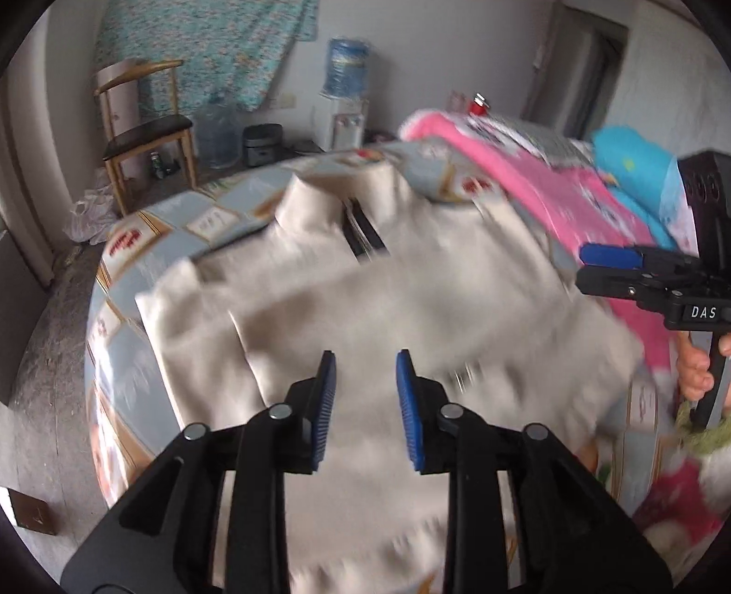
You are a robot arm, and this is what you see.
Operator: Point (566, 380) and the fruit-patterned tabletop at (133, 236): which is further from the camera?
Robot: fruit-patterned tabletop at (133, 236)
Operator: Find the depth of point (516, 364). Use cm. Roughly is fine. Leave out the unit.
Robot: 24
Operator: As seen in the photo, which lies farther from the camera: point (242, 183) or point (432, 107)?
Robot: point (432, 107)
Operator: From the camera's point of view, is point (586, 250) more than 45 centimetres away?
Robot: No
